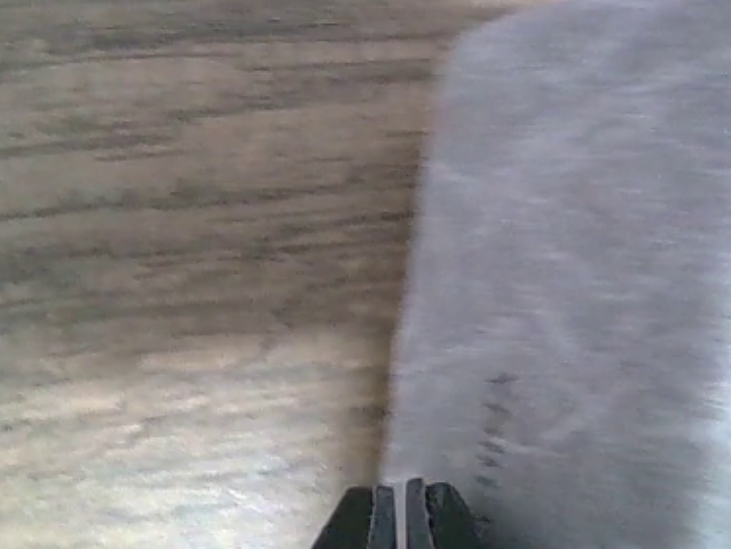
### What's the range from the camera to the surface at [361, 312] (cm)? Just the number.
14.4

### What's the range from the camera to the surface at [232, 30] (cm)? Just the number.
13.3

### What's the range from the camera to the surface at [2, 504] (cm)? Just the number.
13.6

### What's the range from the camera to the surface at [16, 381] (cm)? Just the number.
13.4

